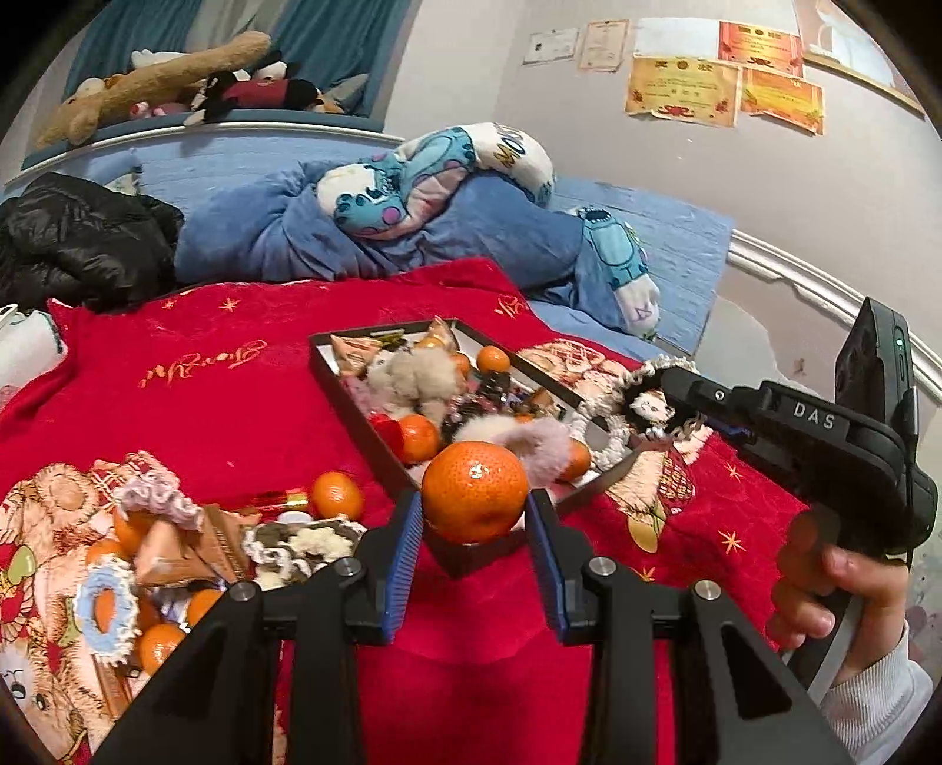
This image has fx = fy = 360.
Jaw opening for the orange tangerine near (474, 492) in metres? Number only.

0.036

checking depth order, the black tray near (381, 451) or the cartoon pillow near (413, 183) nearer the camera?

black tray

